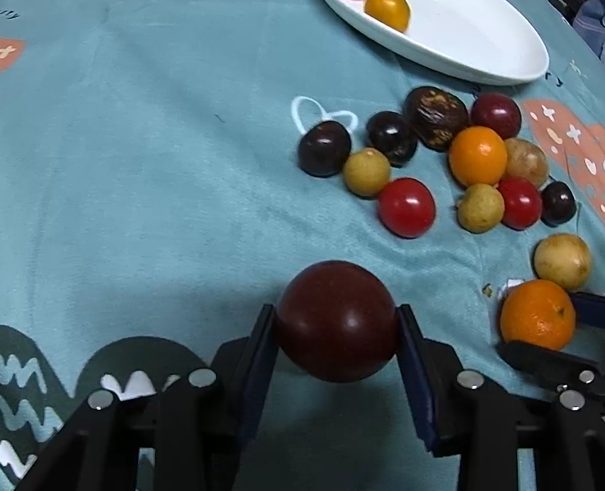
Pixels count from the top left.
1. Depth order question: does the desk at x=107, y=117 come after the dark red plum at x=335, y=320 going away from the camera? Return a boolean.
True
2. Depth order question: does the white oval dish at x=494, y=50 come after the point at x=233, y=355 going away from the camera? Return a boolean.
True
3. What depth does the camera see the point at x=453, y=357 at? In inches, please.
3.5 inches
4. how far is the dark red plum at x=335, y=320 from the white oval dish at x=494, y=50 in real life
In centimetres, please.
33.5 centimetres
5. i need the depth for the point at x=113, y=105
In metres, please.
0.183 metres
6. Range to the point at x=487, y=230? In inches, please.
7.0 inches
